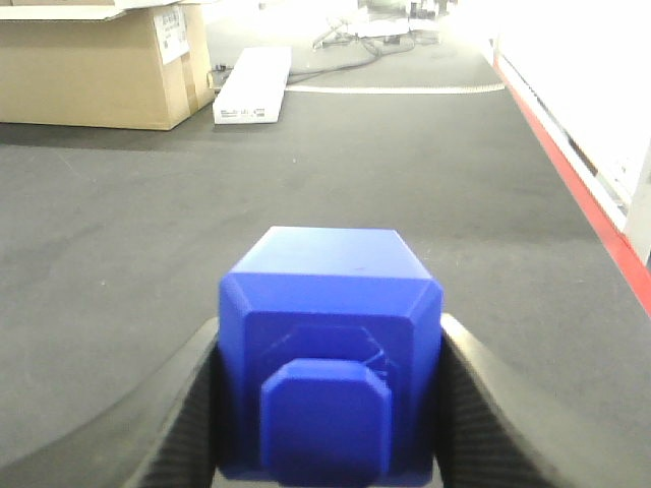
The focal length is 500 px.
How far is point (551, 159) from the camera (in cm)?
88.4
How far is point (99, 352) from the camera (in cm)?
50.1
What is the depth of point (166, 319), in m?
0.541
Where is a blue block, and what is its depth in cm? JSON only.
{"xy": [347, 295], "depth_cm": 9.9}
